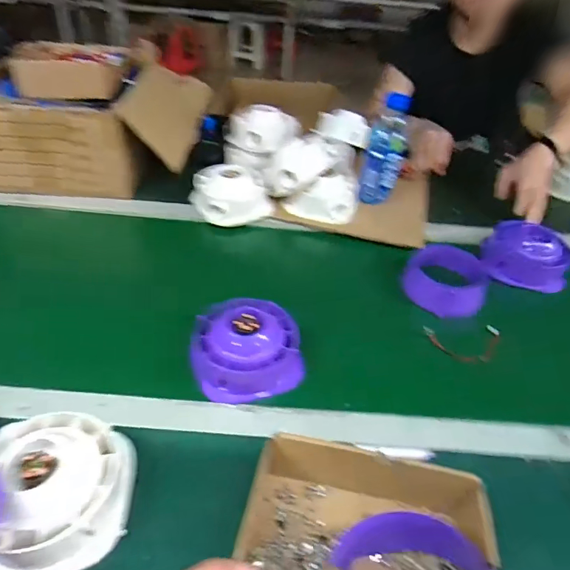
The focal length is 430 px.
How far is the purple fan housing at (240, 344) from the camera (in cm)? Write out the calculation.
Opposite edges: (189, 356), (303, 357)
Real size ~ 15.1 cm
Size in the image = sqrt((303 - 189)**2 + (357 - 356)**2) = 114 px
Depth = focal length * real size / size in the image = 430 * 15.1 / 114 = 57.0 cm
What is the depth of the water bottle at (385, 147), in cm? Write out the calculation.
Opposite edges: (402, 93), (371, 204)
Real size ~ 22.9 cm
Size in the image = sqrt((402 - 371)**2 + (204 - 93)**2) = 115 px
Depth = focal length * real size / size in the image = 430 * 22.9 / 115 = 85.6 cm
